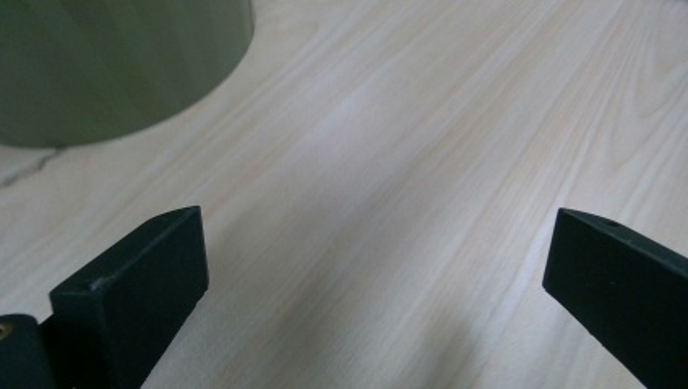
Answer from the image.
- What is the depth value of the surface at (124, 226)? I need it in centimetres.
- 13.6 cm, roughly.
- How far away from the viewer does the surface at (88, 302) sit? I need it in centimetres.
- About 5.2 cm from the camera.
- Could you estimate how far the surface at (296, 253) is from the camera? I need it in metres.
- Approximately 0.133 m.
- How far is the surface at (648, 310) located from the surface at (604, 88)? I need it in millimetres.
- It's about 163 mm.
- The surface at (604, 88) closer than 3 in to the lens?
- no
